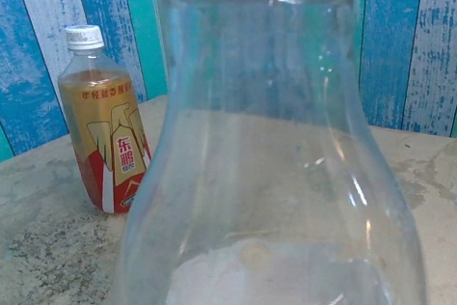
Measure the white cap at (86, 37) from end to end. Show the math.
Actual span ≈ 3.0 cm
Edges: (67, 37), (102, 37)
Span in the image = 102 - 67 = 35 px
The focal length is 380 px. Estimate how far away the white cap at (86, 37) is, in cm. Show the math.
Distance = focal length * actual span / span in the image = 380 * 3.0 / 35 = 32.6 cm
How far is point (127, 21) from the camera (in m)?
0.688
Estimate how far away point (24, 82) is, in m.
0.551
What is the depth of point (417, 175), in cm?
46.9
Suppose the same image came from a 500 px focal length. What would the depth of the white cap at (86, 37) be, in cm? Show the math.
Distance = focal length * actual span / span in the image = 500 * 3.0 / 35 = 42.9 cm
